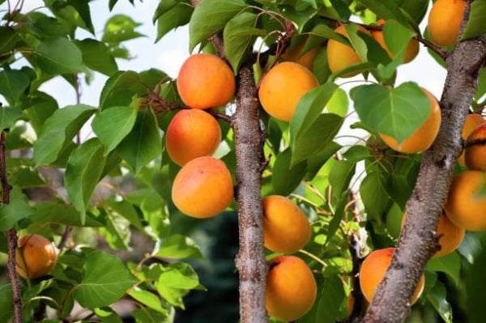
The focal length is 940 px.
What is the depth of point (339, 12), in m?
0.798
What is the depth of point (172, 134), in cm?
81.7
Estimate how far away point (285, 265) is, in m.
0.789
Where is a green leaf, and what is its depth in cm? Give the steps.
Position in the image: (84, 173)
Edges: (81, 222), (93, 138)
Apparent size = sqrt((93 - 81)^2 + (222 - 138)^2) = 85 px
Real size: about 7.4 cm
Distance = focal length * real size / apparent size = 940 * 7.4 / 85 = 81.8 cm
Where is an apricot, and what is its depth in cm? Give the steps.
Position in the image: (419, 133)
Edges: (399, 150), (440, 108)
Apparent size = sqrt((440 - 399)^2 + (150 - 108)^2) = 59 px
Real size: about 4.4 cm
Distance = focal length * real size / apparent size = 940 * 4.4 / 59 = 70.1 cm
